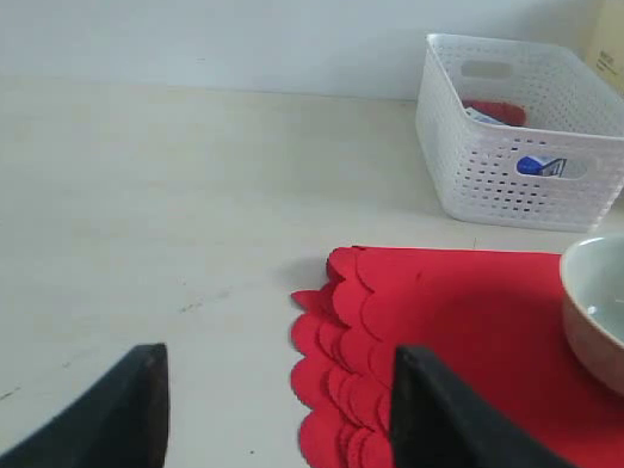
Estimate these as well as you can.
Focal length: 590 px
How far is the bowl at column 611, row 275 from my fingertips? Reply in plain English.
33.8 centimeters in a straight line.
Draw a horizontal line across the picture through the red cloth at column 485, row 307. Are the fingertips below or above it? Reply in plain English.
In the picture, the fingertips are below the red cloth at column 485, row 307.
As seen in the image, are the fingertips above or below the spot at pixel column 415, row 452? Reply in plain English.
In the image, the fingertips are above the spot at pixel column 415, row 452.
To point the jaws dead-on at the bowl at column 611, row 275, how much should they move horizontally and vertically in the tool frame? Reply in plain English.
Move 21.2 centimeters right and 8.9 centimeters down.
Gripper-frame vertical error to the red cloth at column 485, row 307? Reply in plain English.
You'd move 11.3 centimeters down.
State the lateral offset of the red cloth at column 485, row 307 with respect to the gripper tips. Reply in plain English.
Should be 13.4 centimeters right.
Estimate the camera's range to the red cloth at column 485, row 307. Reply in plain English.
Approximately 39.1 centimeters.
